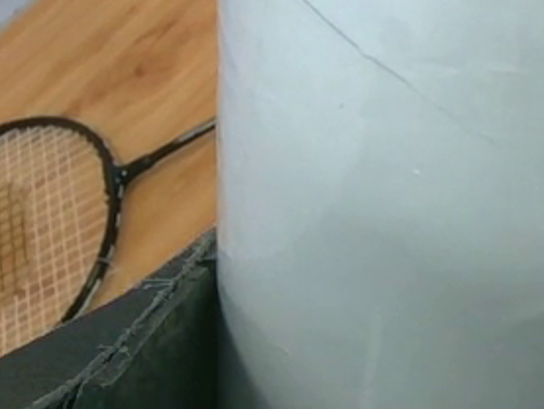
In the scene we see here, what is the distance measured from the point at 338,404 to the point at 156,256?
41.3 centimetres

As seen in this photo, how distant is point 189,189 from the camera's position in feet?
1.711

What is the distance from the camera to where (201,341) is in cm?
11.8

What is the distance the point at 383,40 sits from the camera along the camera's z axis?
0.271ft

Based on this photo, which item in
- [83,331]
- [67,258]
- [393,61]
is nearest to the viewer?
[393,61]

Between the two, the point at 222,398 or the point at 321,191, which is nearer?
the point at 321,191

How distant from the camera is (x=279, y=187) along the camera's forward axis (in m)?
0.096

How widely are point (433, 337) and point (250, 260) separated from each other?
0.081ft

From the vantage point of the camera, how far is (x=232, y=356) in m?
0.116

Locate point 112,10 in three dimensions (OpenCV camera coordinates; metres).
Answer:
(-0.113, -0.143, 0.647)

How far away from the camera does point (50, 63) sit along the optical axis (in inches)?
25.46

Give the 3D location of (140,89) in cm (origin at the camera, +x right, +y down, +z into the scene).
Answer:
(-8.4, -7.7, 58.8)

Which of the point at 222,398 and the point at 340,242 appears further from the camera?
the point at 222,398

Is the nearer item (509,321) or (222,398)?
(509,321)

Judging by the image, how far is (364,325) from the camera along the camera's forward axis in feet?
0.313

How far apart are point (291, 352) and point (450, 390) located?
19mm

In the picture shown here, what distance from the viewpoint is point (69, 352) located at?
9.7 cm

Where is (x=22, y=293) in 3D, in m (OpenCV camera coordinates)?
(-0.141, 0.051, 0.535)

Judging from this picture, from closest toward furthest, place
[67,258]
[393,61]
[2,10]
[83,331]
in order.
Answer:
[393,61]
[83,331]
[67,258]
[2,10]

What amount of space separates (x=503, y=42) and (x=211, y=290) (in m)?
0.059

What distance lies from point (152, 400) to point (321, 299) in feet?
0.071

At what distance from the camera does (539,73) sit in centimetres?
8.1
